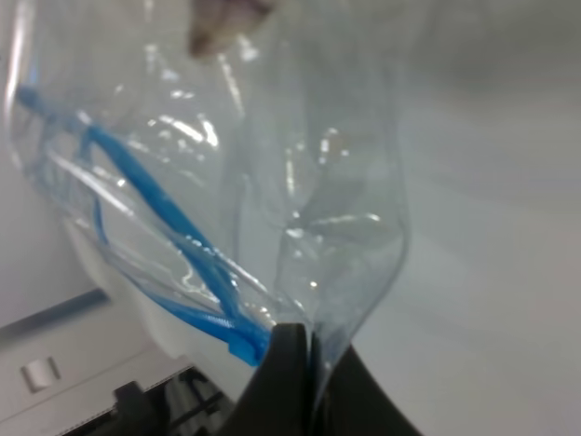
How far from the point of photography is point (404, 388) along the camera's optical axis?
0.222 m

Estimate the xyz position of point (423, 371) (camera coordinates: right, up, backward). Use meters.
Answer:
(0.049, -0.056, -0.207)

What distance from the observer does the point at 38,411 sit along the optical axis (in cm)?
126.8

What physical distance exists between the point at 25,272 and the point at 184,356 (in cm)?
44.1

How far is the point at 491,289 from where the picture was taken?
16.3 centimetres

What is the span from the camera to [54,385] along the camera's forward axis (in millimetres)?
1278

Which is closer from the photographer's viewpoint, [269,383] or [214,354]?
[269,383]

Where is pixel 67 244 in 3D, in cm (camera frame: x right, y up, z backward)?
(-34.7, -4.1, -87.8)

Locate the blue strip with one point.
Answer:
(149,195)

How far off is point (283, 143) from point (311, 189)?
23mm

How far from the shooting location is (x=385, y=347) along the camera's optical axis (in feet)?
0.729

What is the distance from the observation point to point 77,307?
1275 millimetres

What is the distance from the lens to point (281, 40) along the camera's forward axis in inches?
8.09

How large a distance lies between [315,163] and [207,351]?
0.944 feet

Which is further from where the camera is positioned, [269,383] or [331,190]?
[331,190]

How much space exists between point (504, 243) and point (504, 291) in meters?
0.015

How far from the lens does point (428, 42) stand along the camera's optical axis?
0.486ft

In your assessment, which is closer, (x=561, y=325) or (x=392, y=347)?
(x=561, y=325)
